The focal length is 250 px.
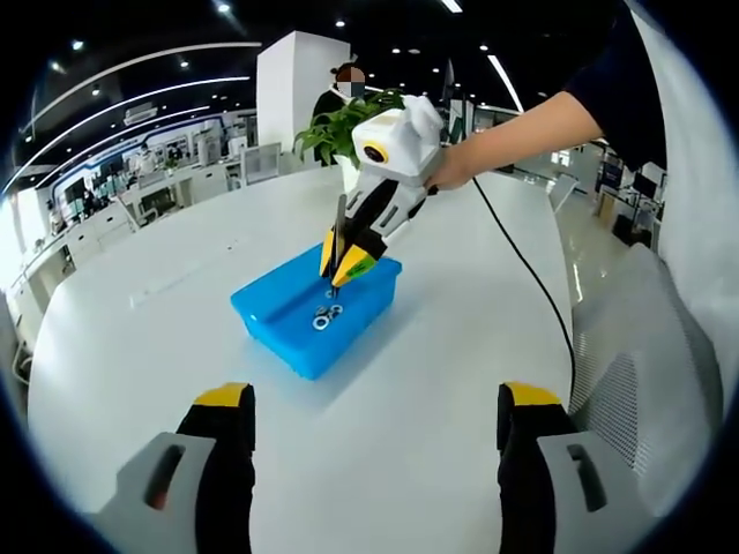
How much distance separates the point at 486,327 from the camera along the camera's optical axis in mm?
271

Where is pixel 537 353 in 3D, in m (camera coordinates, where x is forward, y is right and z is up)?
(0.229, 0.191, -0.088)

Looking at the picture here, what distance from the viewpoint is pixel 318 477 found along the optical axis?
0.13m

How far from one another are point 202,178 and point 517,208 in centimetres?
264.9

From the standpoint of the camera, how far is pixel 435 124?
0.17 meters

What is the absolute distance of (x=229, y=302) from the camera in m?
0.30

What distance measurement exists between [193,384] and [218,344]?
0.203 ft

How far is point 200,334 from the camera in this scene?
0.24 metres

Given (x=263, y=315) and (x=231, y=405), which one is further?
(x=263, y=315)

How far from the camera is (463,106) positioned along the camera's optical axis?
58.98 inches

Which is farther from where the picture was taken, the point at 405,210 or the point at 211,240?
the point at 211,240

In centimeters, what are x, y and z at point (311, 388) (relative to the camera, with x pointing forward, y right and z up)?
(20.4, -5.8, -10.1)

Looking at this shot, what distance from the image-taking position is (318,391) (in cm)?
20.1

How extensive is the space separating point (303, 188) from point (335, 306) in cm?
68.1

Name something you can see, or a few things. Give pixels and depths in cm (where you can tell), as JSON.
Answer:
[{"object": "container", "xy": [271, 312], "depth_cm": 27.8}, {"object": "washers", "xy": [325, 316]}, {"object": "tweezers", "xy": [338, 218]}]

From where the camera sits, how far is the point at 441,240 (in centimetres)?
46.5

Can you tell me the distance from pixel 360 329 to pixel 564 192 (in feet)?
3.81

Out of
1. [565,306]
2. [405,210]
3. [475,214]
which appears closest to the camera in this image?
[405,210]
